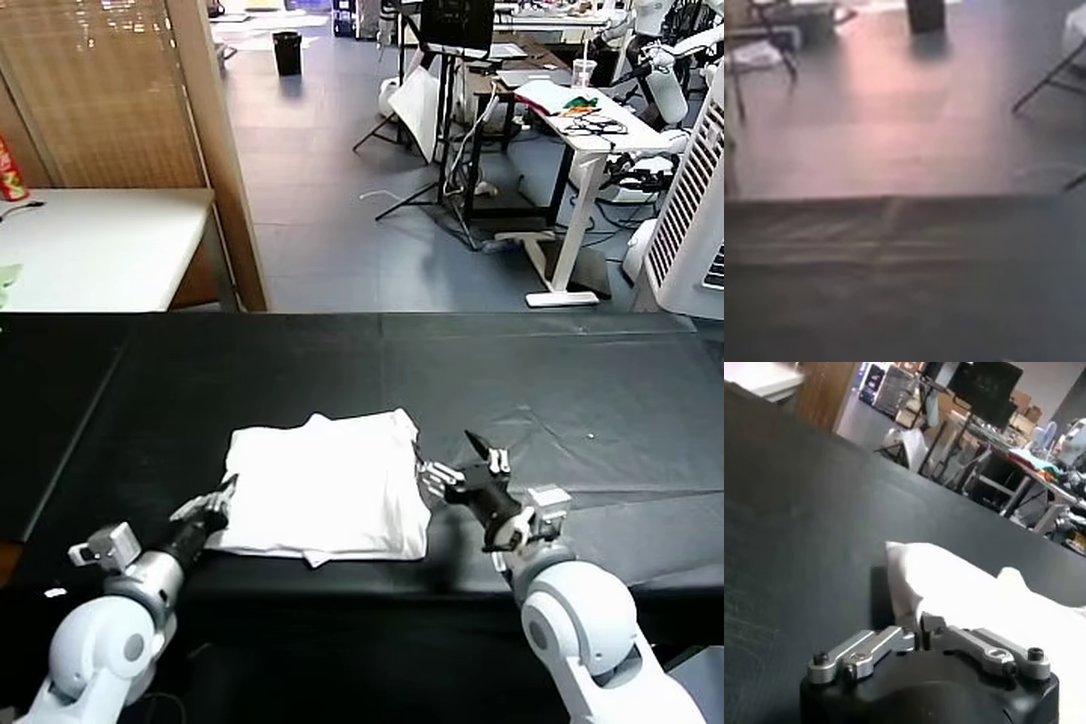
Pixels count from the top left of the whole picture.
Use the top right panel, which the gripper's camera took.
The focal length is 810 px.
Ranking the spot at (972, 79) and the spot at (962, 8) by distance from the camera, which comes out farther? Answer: the spot at (962, 8)
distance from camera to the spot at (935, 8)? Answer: 5.31 m
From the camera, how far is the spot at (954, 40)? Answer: 4.85 m
